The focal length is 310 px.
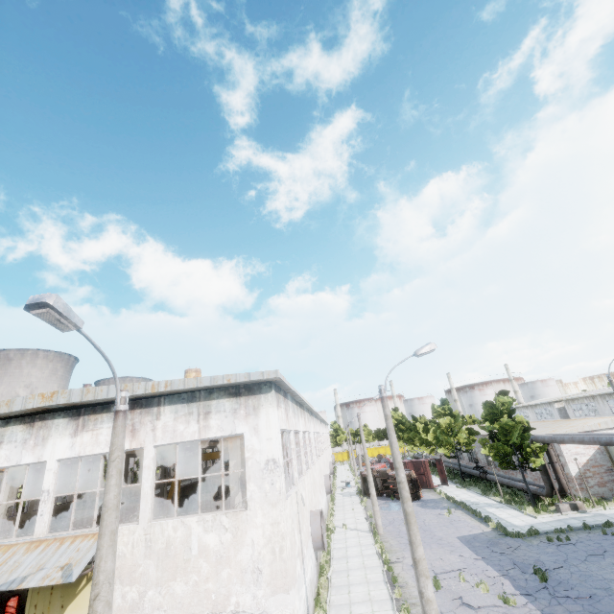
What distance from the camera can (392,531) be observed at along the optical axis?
23938 mm

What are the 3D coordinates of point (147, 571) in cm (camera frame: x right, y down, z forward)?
(-561, 928, 1077)

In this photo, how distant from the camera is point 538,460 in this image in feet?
80.4

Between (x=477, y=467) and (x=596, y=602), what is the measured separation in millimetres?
29388

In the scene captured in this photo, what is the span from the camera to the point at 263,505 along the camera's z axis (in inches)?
441

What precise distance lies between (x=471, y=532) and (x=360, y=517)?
10.7 m

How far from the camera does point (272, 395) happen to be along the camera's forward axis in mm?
12648

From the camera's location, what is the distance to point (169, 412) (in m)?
12.8

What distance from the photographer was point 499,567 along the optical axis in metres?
16.1

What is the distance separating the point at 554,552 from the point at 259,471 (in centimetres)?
1801

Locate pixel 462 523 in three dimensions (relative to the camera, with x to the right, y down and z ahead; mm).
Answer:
(12021, 16681, 23672)

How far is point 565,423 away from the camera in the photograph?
31125 mm

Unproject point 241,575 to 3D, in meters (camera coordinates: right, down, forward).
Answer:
(-2.24, 9.15, 10.48)

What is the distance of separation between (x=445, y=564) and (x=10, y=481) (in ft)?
79.8

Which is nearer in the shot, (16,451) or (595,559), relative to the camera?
(16,451)

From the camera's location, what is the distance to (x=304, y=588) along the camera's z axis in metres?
12.9

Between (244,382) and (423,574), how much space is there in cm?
860

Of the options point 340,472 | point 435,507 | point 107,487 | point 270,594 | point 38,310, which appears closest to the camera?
point 38,310

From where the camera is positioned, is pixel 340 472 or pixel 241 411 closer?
pixel 241 411

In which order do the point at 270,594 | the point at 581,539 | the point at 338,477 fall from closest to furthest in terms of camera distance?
the point at 270,594
the point at 581,539
the point at 338,477

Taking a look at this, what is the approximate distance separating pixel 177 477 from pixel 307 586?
7927 mm

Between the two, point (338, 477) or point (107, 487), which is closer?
point (107, 487)

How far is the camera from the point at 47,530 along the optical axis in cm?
1170
